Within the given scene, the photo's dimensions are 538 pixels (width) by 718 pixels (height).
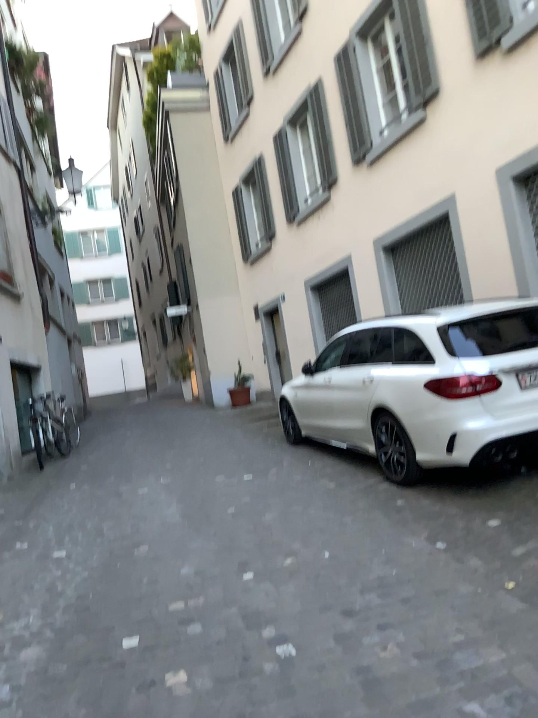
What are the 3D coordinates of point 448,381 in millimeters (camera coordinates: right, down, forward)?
(1348, 226, 4461)

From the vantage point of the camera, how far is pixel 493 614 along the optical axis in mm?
2789

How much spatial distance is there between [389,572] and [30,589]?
2270 mm

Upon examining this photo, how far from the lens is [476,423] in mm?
4254

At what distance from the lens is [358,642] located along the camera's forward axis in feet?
8.77

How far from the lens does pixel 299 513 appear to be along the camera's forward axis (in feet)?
15.7

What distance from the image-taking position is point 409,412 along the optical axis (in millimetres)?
4727

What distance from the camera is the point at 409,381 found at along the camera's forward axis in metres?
4.83

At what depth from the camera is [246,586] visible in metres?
3.46

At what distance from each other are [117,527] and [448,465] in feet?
8.93

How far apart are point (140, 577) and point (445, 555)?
1895 mm

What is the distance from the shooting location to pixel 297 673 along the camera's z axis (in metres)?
2.48

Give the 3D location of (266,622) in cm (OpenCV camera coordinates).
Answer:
(-1, 135, 297)

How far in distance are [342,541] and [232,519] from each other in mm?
1136

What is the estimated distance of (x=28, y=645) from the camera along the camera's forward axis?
3049 mm

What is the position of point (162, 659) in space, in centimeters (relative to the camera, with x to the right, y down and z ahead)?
(-48, 141, 274)
